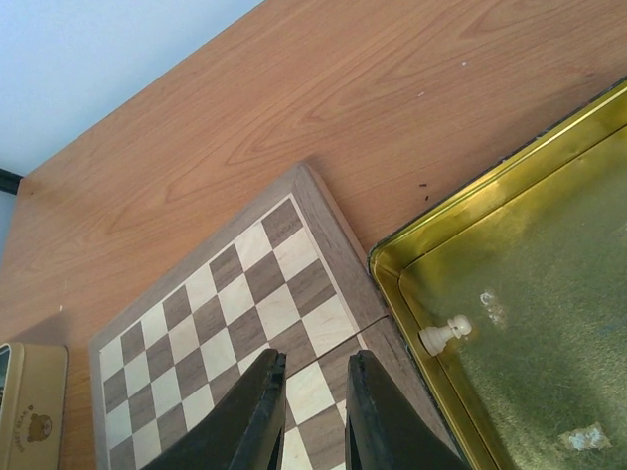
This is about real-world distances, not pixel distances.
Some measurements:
(1) Estimate the distance that separates the point at [236, 54] and the point at [104, 170].
Solution: 10 in
(2) In this image, which is closer: the point at [228, 80] or the point at [572, 51]?
Solution: the point at [572, 51]
(3) what is distance of the point at [236, 54] to the camera
Solution: 17 in
(4) Measure how far the point at [156, 387] and the point at [327, 355] are from each other.
Solution: 6 in
